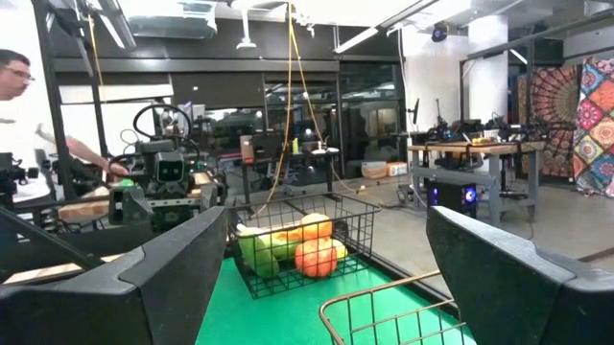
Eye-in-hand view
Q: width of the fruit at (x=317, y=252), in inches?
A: 3.2 inches
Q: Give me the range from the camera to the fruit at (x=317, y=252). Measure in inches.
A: 23.0 inches
